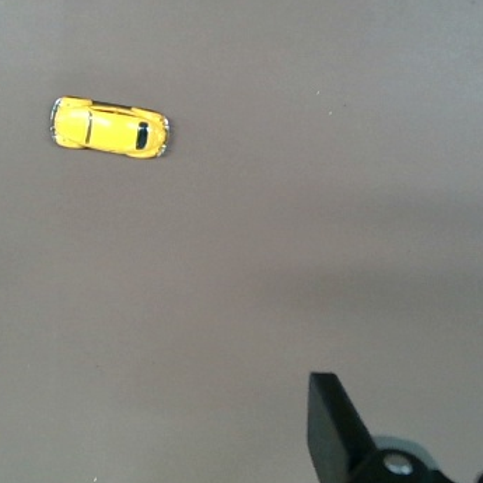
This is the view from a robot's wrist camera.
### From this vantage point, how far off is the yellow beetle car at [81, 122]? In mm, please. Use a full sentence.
Relative to the camera, the yellow beetle car at [81, 122] sits at a depth of 501 mm.

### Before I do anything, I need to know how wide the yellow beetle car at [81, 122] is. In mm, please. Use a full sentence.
The width of the yellow beetle car at [81, 122] is 44 mm.

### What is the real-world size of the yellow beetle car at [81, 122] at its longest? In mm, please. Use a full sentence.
Measured end to end, the yellow beetle car at [81, 122] is approximately 110 mm.

